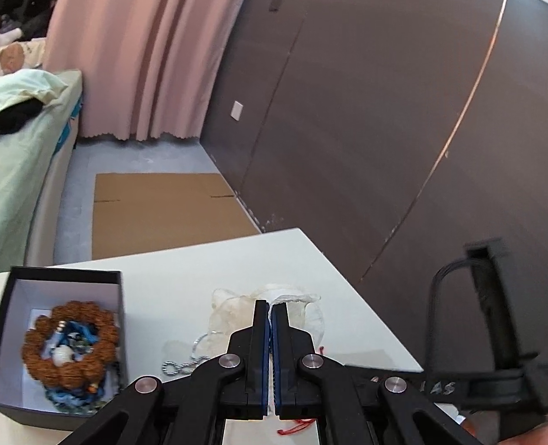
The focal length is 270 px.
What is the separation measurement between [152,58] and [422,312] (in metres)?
1.561

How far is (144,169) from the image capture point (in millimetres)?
1225

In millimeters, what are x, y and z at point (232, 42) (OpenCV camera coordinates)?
(-232, -1055, 1292)

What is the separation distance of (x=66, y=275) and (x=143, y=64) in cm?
140.7

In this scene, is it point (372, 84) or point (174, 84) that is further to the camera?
point (174, 84)

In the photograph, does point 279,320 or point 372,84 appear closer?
point 279,320

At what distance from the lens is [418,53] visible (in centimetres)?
51.8

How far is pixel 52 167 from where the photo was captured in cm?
59.2

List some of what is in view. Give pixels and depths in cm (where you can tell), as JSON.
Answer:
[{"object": "black box", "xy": [5, 314]}, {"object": "dark wall", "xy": [396, 109], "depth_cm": 60.3}, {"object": "pink curtain", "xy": [144, 31], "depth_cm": 98.6}, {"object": "sheer white organza pouch", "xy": [310, 310]}, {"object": "brown bead bracelet", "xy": [71, 340]}, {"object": "white table", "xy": [188, 275], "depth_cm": 27.4}]

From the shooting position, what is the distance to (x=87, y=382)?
0.121 m

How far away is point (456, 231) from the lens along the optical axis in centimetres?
49.9

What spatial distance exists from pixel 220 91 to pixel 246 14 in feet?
1.673

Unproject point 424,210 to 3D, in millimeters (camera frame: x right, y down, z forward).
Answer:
(358, -34, 565)

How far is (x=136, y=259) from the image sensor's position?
0.264 meters

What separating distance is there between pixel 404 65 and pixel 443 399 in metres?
0.734

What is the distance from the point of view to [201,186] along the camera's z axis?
1.271 meters

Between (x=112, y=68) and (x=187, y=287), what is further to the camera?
(x=112, y=68)

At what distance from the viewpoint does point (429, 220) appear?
0.557m
